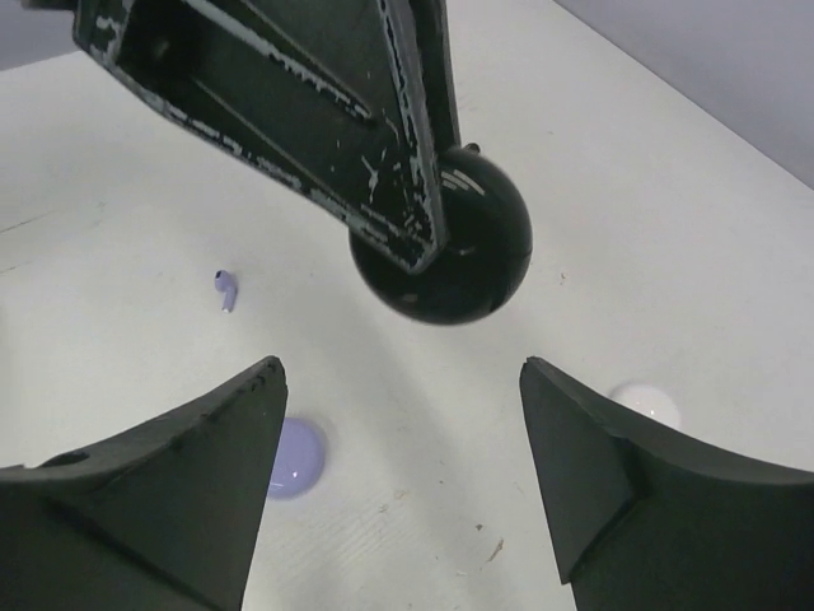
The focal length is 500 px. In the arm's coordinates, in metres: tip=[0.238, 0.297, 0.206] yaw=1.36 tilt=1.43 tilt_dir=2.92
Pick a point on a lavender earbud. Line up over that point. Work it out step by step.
Lavender earbud: at (224, 280)
Spot straight below the gripper: (388, 493)
Offset right in the image ≈ -0.127 m
Offset up in the image ≈ 0.149 m
Image right, in the arm's axes = (cos(yaw), sin(yaw)) = (cos(1.36), sin(1.36)) = (0.209, 0.978)
Image up, in the arm's axes = (-sin(yaw), cos(yaw)) = (-0.978, 0.209)
Move = offset right × image right + offset up × image up = -0.127 × (0.209, 0.978) + 0.149 × (-0.978, 0.209) = (-0.172, -0.093) m
New position = tip + move = (0.238, 0.297) + (-0.172, -0.093) = (0.066, 0.204) m
Distance to move = √((-0.172)² + (-0.093)²) = 0.196 m
Lined up before the move (within 0.02 m)? 0.196 ≥ 0.02, so no
